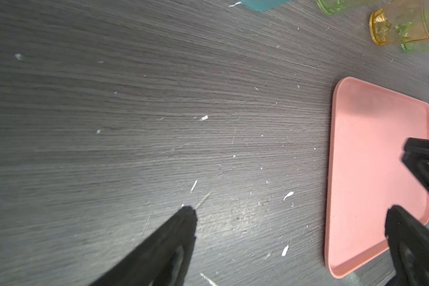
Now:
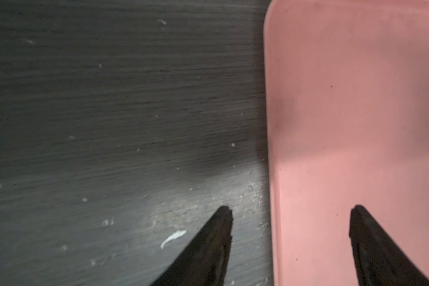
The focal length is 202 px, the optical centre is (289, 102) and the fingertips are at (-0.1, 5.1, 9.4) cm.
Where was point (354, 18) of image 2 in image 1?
[361, 94]
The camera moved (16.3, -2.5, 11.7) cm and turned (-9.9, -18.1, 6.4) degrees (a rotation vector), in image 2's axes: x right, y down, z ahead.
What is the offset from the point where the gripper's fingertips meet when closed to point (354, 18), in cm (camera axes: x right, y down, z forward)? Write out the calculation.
In image 1: (361, 94)
Lens distortion: small
Corrected for the turn = (361, 94) rotated by (9.9, 18.1, -6.4) degrees = (445, 39)
Disparity in x = 445 − 354 = 91 px
Pixels from centre = 445 − 289 = 156 px
Depth = (focal length × move right − pixels from centre × move ahead) / disparity = (202 × 16.3 − 156 × 11.7) / 91 = (3292.6 − 1825.2) / 91 = 1467.4 / 91 = 16.1 cm
Right of the camera ≈ 5.1 cm
Down from the camera ≈ -6.3 cm
From the fingertips = (right, down, depth) − fingertips = (5.1, -6.3, 16.1) − (-0.1, 5.1, 9.4) = (5.2, -11.4, 6.7) cm
Between the fingers? no
